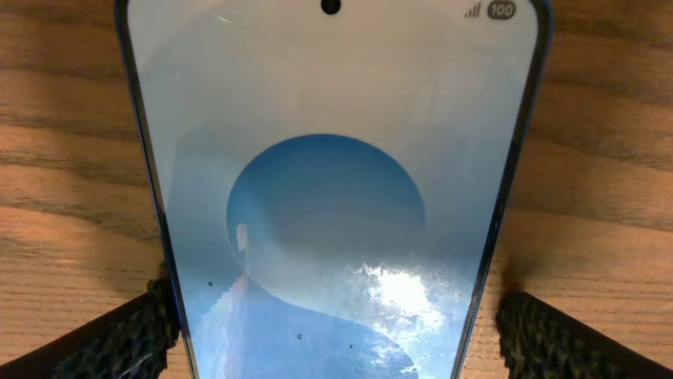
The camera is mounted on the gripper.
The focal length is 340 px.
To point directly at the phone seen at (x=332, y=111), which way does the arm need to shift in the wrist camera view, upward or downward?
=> up
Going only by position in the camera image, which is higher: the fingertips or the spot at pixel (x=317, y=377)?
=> the fingertips
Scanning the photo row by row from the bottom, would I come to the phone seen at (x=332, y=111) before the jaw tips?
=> no
